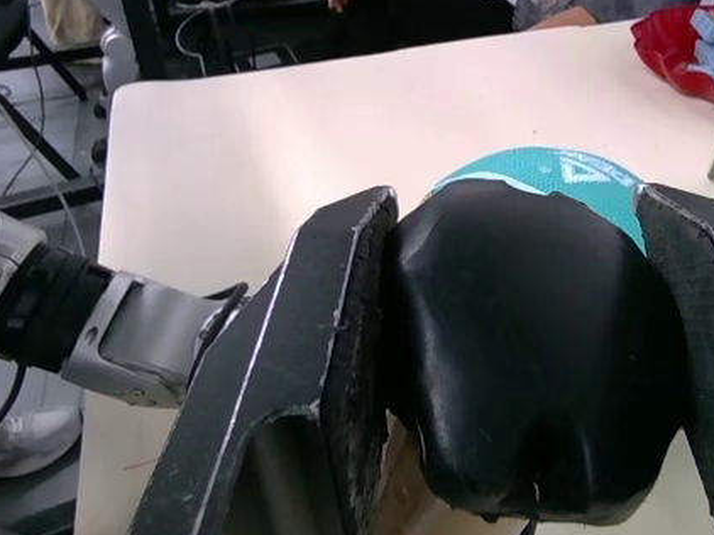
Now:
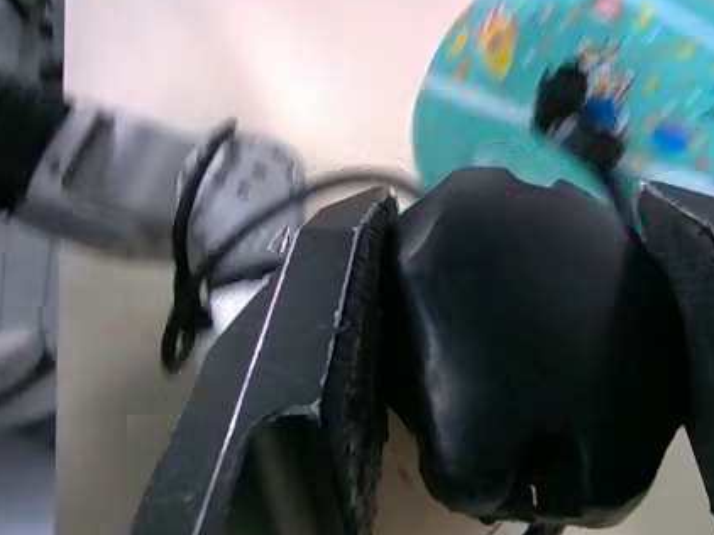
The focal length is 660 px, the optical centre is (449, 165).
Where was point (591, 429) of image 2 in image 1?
on the gripper
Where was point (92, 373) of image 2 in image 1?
[115, 506]
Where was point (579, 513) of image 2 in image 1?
on the gripper
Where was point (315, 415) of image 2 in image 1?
on the gripper
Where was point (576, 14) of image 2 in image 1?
hidden
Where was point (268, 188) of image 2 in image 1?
hidden
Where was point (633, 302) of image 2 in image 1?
on the gripper
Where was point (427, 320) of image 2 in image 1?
on the gripper
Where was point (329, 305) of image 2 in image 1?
on the gripper
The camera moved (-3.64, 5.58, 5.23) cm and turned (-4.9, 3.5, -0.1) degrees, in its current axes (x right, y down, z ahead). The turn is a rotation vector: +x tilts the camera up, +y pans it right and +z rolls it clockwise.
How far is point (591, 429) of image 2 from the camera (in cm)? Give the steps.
In image 1: it moves with the camera, so can't triangulate
Depth by eye: about 6.8 cm
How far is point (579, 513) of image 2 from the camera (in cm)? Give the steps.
In image 1: it moves with the camera, so can't triangulate
Depth by eye: about 6.9 cm
